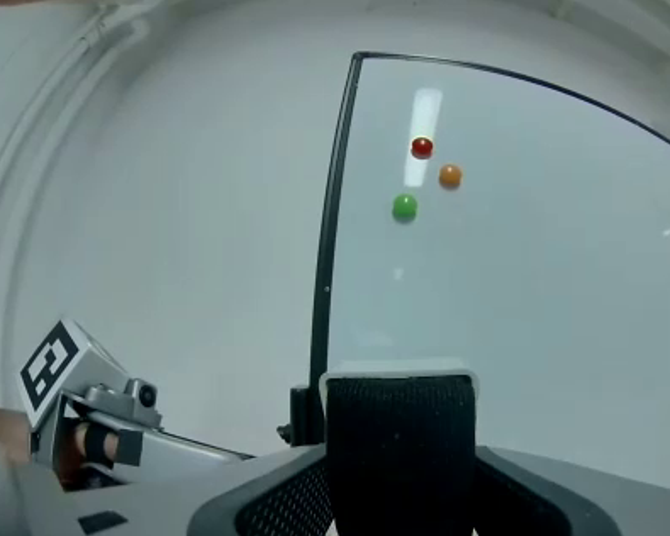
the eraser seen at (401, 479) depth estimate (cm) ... 6.9
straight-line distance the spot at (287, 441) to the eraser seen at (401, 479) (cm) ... 24.3
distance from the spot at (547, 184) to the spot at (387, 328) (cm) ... 32.2
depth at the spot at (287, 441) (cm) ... 26.2
